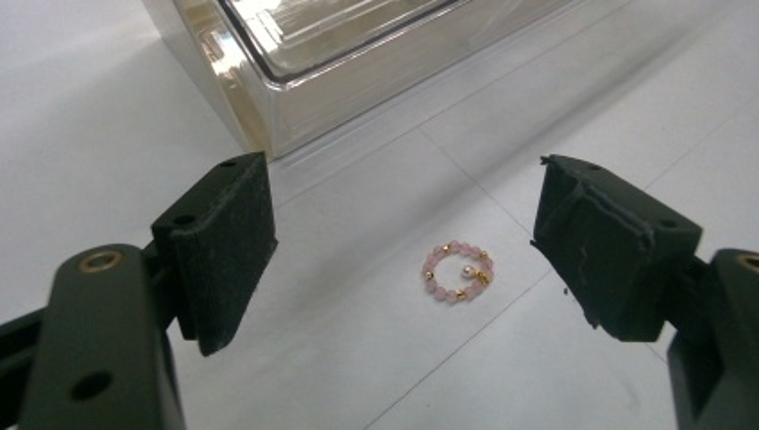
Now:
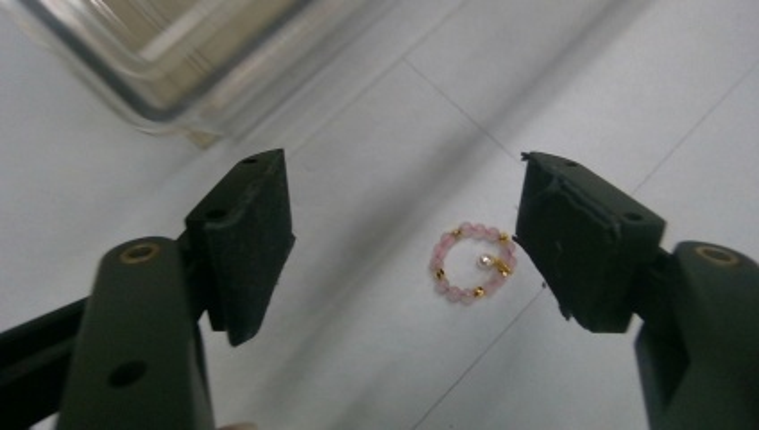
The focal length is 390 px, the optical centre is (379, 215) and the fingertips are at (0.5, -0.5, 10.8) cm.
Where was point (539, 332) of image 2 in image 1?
[513, 332]
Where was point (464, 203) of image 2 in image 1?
[455, 228]
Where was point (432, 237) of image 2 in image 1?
[427, 249]
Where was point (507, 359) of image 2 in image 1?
[482, 352]
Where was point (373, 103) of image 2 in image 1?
[391, 152]
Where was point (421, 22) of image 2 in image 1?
[434, 106]
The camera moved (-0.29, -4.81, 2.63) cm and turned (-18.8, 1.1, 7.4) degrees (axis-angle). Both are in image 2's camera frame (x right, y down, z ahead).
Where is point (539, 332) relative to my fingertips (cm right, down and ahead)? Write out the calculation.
Match in image 1: (513, 332)
Lens distortion: small
Corrected for the turn = (513, 332) rotated by (18.8, -1.1, -7.4) degrees = (505, 184)
Parallax in y = 184 − 332 = -148 px
Pixels from centre = 184 − 215 = -31 px
Depth = (focal length × move down − pixels from centre × move ahead) ÷ parallax = (390 × (-4.81) − (-31) × 2.63) ÷ (-148) = (-1875.9 − (-81.53)) ÷ (-148) = -1794.37 ÷ (-148) = 12.1 cm
Right of the camera = (x − centre x) × depth ÷ focal length = (539 − 379) × 12.1 ÷ 390 = 5.0 cm
Down from the camera = (y − centre y) × depth ÷ focal length = (332 − 215) × 12.1 ÷ 390 = 3.6 cm
Offset = (right, down, depth) − fingertips = (5.0, 3.6, 12.1) − (0.5, -0.5, 10.8) = (4.5, 4.1, 1.3) cm
Would closing now pinch that exact spot? no
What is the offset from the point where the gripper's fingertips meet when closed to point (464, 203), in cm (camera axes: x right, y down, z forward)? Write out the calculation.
Match in image 1: (455, 228)
Lens distortion: small
Corrected for the turn = (455, 228) rotated by (18.8, -1.1, -7.4) degrees = (443, 87)
Parallax in y = 87 − 203 = -116 px
Pixels from centre = 87 − 215 = -128 px
Depth = (focal length × move down − pixels from centre × move ahead) ÷ parallax = (390 × (-4.81) − (-128) × 2.63) ÷ (-116) = (-1875.9 − (-336.64)) ÷ (-116) = -1539.26 ÷ (-116) = 13.3 cm
Right of the camera = (x − centre x) × depth ÷ focal length = (464 − 379) × 13.3 ÷ 390 = 2.9 cm
Down from the camera = (y − centre y) × depth ÷ focal length = (203 − 215) × 13.3 ÷ 390 = -0.4 cm
Offset = (right, down, depth) − fingertips = (2.9, -0.4, 13.3) − (0.5, -0.5, 10.8) = (2.4, 0.1, 2.5) cm
Would closing now pinch that exact spot? no
